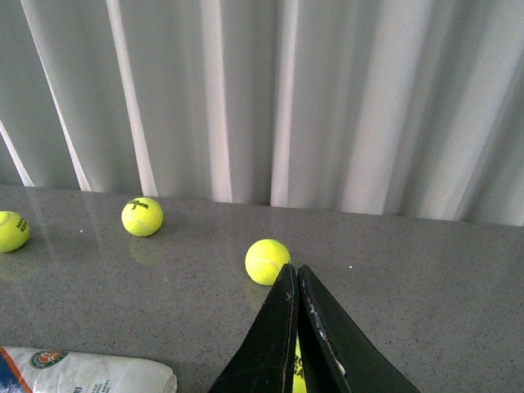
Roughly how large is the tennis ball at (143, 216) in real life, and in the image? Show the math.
Physical size ≈ 6.7 cm
Opposite edges: (121, 216), (162, 216)
Size in pixels = 162 − 121 = 41 px
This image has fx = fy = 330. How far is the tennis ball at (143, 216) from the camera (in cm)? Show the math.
Distance from the camera = focal length × physical size ÷ size in pixels = 330 × 6.7 ÷ 41 = 53.9 cm
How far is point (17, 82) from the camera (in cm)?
60.9
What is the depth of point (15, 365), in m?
0.30
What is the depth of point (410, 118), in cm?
59.4
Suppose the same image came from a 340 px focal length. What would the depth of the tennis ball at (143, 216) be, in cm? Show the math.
Distance from the camera = focal length × physical size ÷ size in pixels = 340 × 6.7 ÷ 41 = 55.6 cm
